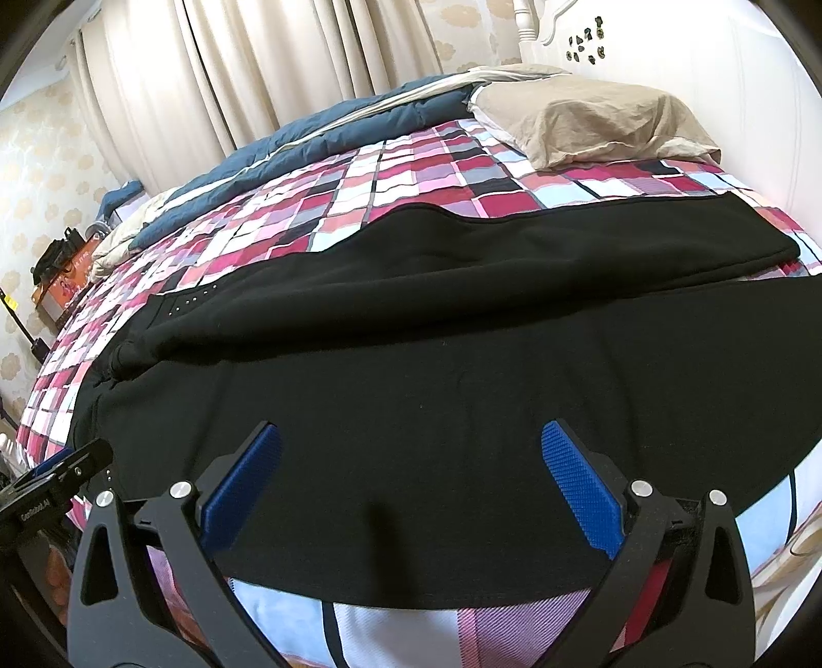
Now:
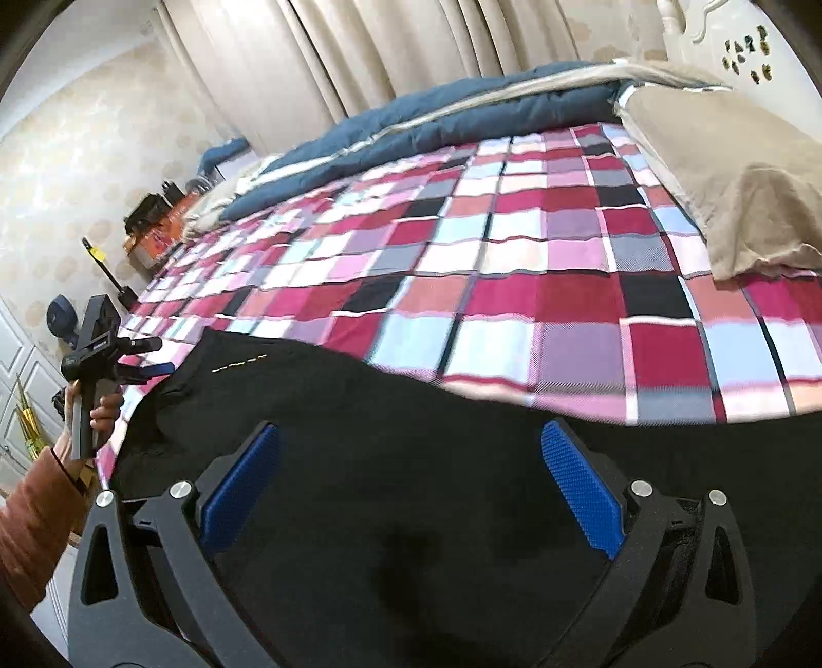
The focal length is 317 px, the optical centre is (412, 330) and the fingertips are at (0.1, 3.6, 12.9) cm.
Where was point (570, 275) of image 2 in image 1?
[435, 191]
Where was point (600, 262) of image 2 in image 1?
[455, 183]
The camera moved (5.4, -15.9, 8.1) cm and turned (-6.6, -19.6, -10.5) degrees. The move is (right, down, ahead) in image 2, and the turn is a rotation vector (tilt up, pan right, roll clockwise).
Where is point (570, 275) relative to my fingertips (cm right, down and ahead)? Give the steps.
Match in image 1: (435, 191)
Lens distortion: too large to triangulate
Depth by eye ≈ 25.1 cm
Right of the camera ≈ 13.9 cm
Down from the camera ≈ -4.9 cm
From the fingertips = (right, down, depth) - fingertips = (13.9, -4.9, 25.1) - (0.1, 3.6, 12.9) = (13.8, -8.5, 12.2) cm
Would closing now pinch that exact spot? no
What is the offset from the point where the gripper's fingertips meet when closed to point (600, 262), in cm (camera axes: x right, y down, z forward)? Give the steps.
Match in image 1: (455, 183)
Lens distortion: too large to triangulate
Depth by eye ≈ 24.7 cm
Right of the camera ≈ 17.2 cm
Down from the camera ≈ -6.3 cm
From the fingertips = (right, down, depth) - fingertips = (17.2, -6.3, 24.7) - (0.1, 3.6, 12.9) = (17.1, -9.9, 11.8) cm
Would closing now pinch that exact spot? no
